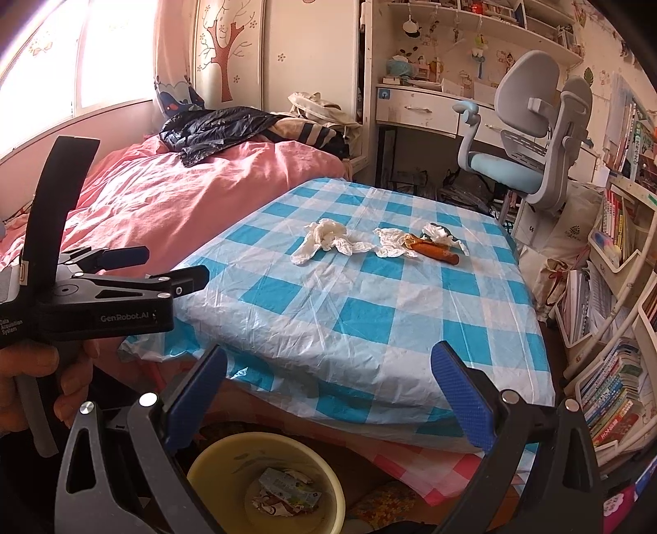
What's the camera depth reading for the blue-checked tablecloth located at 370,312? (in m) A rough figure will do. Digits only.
0.26
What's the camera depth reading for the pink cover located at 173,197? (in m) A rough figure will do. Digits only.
0.40
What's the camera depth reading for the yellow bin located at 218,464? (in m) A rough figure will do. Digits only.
0.28
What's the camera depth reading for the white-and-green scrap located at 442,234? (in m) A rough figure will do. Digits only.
0.34
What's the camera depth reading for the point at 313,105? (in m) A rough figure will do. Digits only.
0.94
